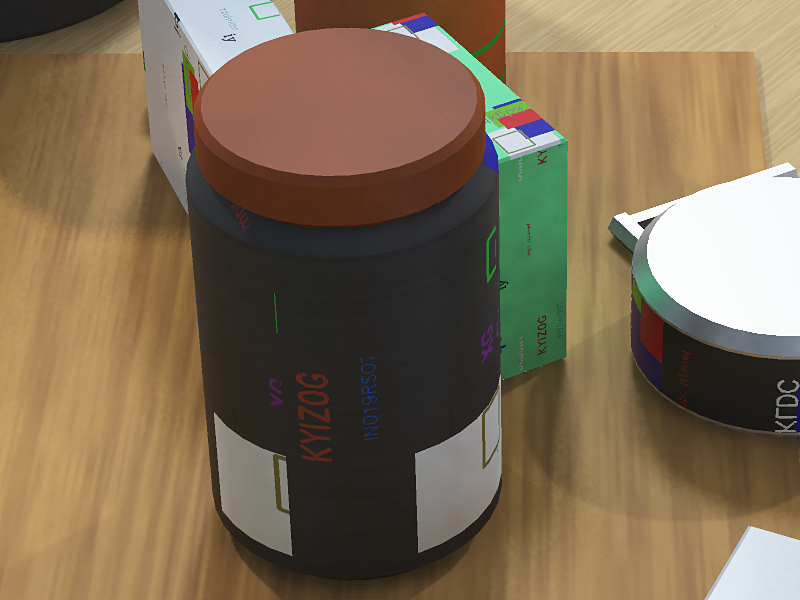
Q: the depth at point (28, 194)?
(1) 91.3 cm
(2) 43.3 cm
A: 1
Q: Estimate the camera's range to point (307, 225).
(1) 69.4 cm
(2) 138.6 cm
(3) 34.7 cm
(4) 17.4 cm
A: 1
Q: How much distance lies between the jar at (348, 301) and point (374, 61), point to point?
(1) 6.5 cm
(2) 10.1 cm
A: 1
Q: Is point (368, 6) nearer to the point the photo was taken from than point (374, 61)?
(1) No
(2) Yes
A: 1
Q: Which is the more faraway one, the jar at (348, 301) or point (234, 50)?
(1) the jar at (348, 301)
(2) point (234, 50)
A: 2
